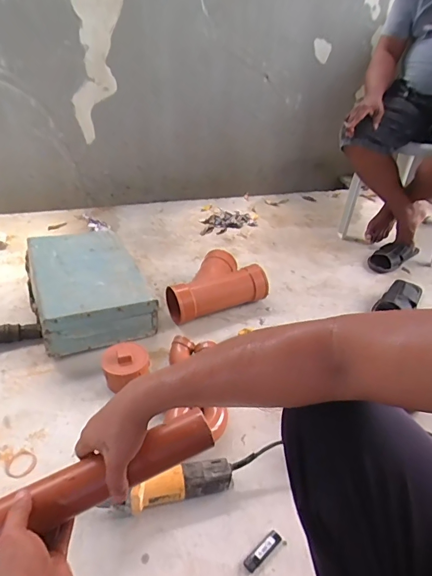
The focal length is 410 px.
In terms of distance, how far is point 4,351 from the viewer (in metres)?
1.077

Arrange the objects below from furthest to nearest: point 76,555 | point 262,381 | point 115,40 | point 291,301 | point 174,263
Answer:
point 115,40 → point 174,263 → point 291,301 → point 76,555 → point 262,381

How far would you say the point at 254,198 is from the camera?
1.799 m

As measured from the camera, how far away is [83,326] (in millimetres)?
1034

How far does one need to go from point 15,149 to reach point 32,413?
1332 mm

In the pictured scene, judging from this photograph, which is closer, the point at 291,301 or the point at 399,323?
the point at 399,323

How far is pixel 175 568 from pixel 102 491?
0.297 metres

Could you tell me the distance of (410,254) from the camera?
4.355 ft

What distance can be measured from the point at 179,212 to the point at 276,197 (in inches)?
16.44

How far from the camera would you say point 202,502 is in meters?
0.759

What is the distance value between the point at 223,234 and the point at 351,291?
0.557 m

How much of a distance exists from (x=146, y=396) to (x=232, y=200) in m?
1.405

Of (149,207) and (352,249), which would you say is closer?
(352,249)

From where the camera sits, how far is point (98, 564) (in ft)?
2.210

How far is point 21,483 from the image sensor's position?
2.609 feet

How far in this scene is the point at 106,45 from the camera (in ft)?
5.704

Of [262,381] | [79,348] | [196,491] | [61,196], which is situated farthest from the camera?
[61,196]

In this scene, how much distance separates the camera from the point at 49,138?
1.828 meters

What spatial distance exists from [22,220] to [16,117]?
453 millimetres

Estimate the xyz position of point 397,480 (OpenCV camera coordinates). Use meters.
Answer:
(0.179, 0.190, 0.407)

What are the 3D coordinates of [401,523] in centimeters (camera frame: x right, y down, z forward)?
(18.1, 23.0, 40.3)

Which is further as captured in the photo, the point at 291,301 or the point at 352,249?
the point at 352,249

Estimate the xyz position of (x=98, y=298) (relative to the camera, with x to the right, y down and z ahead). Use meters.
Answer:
(-0.305, 0.028, 1.070)
